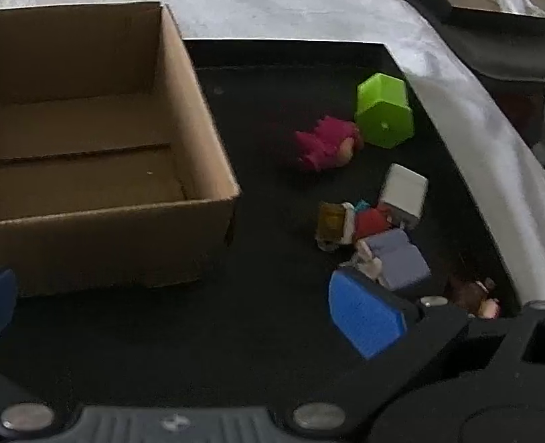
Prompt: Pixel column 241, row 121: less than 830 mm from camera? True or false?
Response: true

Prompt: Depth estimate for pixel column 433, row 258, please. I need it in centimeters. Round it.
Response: 38

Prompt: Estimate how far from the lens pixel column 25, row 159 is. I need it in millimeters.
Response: 332

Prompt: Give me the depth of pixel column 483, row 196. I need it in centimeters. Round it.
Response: 43

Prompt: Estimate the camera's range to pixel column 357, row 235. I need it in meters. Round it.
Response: 0.36

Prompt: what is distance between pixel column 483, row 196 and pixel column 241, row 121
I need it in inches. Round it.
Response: 9

